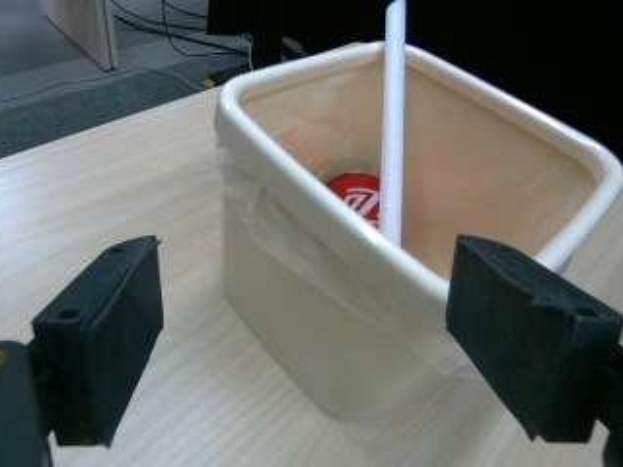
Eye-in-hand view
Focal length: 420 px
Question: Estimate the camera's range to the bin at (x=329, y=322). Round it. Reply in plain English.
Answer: I'd say 8 in.

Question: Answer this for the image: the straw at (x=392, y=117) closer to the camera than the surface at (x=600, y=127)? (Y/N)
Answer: Y

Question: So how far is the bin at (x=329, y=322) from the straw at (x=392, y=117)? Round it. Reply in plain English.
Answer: Around 5 in, point to point.

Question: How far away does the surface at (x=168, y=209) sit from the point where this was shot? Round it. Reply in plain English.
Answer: I'd say 13 in.

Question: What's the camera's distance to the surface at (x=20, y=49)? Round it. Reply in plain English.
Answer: It's roughly 60 in from the lens.

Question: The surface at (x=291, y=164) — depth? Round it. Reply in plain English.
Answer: I'd estimate 7 in.

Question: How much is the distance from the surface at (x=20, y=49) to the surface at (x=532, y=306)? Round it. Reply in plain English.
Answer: Straight line: 79 in.

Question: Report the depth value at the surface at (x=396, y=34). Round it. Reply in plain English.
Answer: It's about 10 in away.

